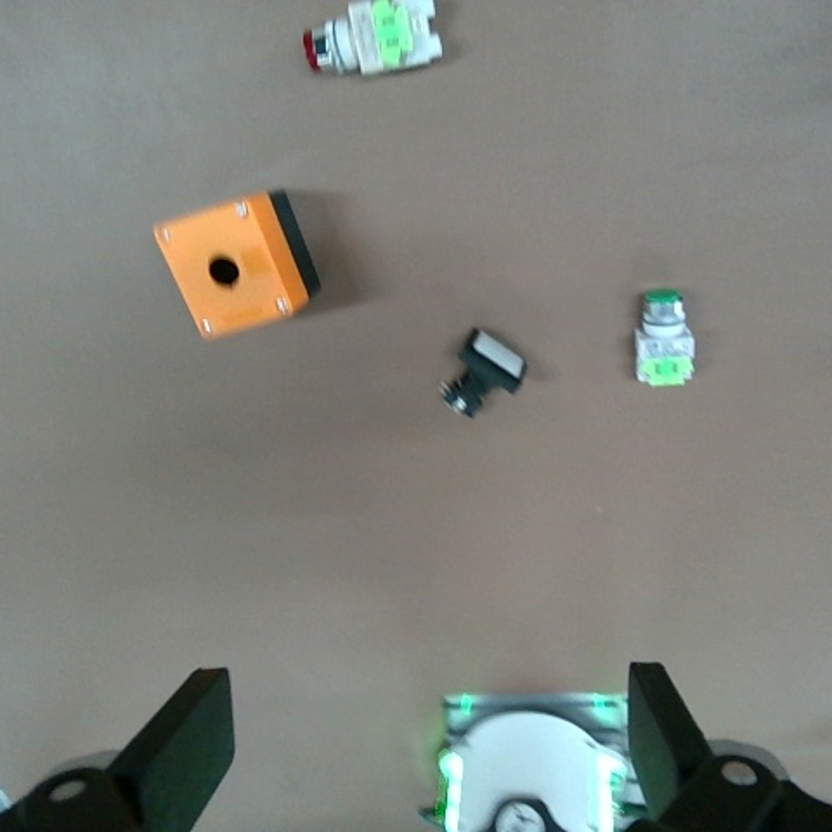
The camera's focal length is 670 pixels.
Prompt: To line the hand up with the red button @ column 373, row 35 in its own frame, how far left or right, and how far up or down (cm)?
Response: 5.2 centimeters left and 27.4 centimeters up

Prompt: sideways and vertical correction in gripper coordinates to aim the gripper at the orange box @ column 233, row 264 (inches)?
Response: 6.0 inches left and 5.6 inches up

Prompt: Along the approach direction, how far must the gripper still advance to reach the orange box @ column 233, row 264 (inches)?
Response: 11.6 inches

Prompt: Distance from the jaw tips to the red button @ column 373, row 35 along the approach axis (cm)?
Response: 26.2 centimeters

